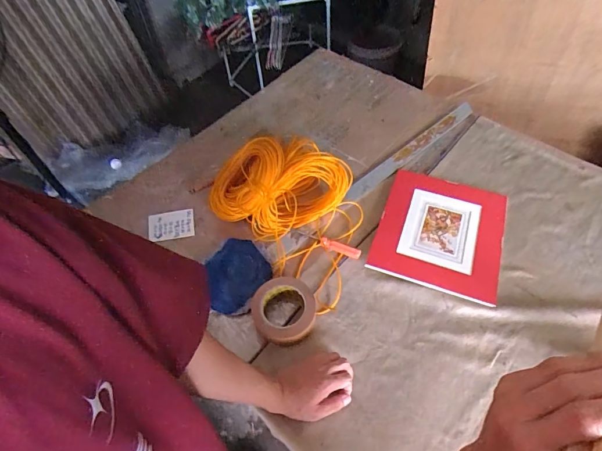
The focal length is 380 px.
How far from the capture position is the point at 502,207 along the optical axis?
83.4 centimetres

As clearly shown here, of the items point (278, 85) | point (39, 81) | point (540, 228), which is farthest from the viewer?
point (39, 81)

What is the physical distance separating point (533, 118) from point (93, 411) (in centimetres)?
144.9

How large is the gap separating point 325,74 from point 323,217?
0.52 meters

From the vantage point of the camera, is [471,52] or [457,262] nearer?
[457,262]

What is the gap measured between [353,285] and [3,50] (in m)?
2.04

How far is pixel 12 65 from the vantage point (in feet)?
5.77

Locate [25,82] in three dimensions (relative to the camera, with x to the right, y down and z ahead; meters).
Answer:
(-1.334, -0.692, 1.849)

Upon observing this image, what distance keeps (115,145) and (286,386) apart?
195.2cm

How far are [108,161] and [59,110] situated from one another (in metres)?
0.32

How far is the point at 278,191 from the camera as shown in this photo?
80.0cm

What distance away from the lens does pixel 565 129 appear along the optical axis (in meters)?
1.27

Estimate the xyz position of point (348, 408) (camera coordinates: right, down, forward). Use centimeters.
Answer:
(7.9, 30.0, 62.5)

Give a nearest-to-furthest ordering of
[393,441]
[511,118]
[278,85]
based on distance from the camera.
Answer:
[393,441]
[278,85]
[511,118]

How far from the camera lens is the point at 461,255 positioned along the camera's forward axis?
30.14 inches

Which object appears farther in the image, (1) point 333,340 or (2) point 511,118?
(2) point 511,118

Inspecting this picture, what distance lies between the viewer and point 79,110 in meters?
1.99

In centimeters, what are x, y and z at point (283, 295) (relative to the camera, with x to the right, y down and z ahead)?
(-3.4, 13.8, 74.9)

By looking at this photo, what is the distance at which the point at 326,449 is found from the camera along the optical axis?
0.59 metres

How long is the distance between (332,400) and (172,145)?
1814 millimetres

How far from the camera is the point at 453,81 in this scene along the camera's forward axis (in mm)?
1283

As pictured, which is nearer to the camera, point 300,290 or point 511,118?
point 300,290

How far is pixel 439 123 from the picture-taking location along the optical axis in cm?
99.7
